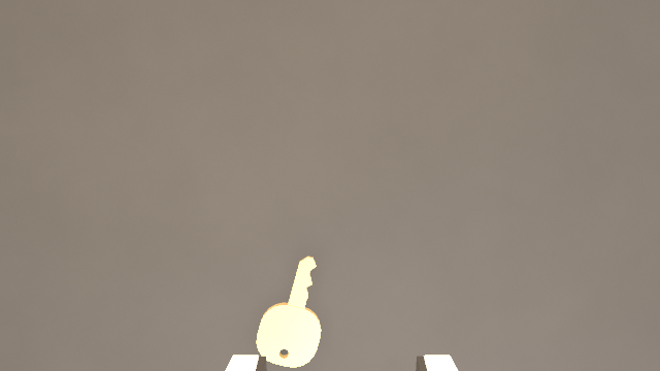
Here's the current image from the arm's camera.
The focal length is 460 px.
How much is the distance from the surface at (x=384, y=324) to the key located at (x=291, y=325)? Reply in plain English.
Straight-line distance, the surface at (x=384, y=324) to the key located at (x=291, y=325): 1.6 in.
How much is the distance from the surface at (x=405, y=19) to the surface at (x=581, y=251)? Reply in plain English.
Straight-line distance, the surface at (x=405, y=19) to the surface at (x=581, y=251): 4.9 in.
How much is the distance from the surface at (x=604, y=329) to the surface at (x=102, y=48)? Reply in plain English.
Straight-line distance, the surface at (x=604, y=329) to the surface at (x=102, y=48): 9.6 in.
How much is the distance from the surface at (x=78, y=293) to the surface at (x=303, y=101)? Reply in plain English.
Straight-line distance, the surface at (x=78, y=293) to the surface at (x=303, y=101): 4.8 in.
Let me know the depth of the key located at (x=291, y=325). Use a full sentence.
In this image, the depth of the key located at (x=291, y=325) is roughly 7.5 in.
